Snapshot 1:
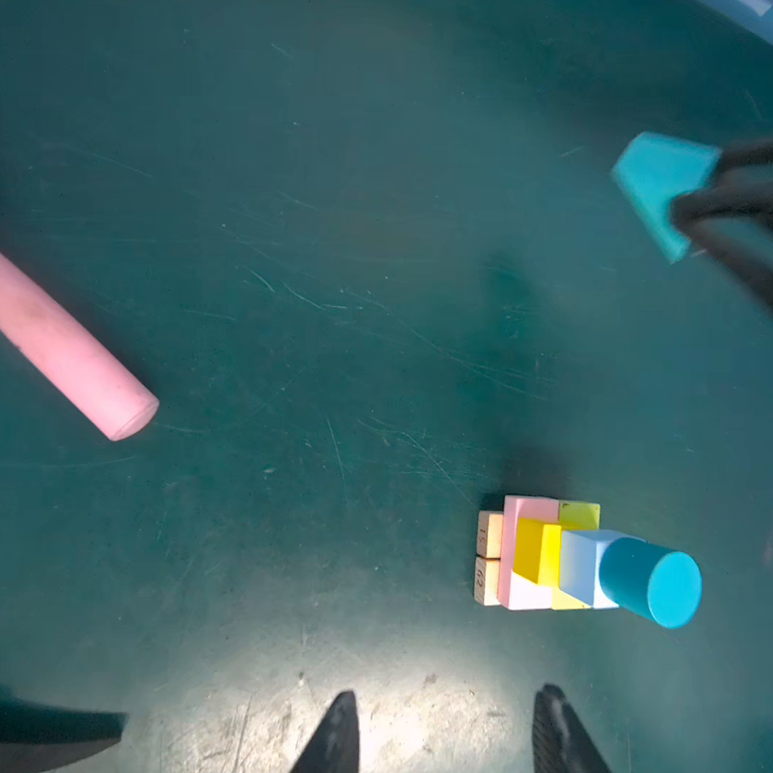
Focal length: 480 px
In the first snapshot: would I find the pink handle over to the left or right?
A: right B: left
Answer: B
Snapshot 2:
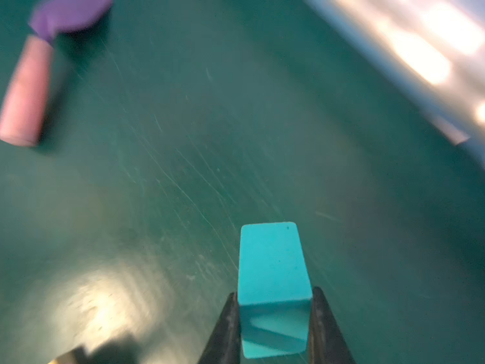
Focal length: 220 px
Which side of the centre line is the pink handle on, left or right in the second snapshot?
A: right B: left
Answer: B
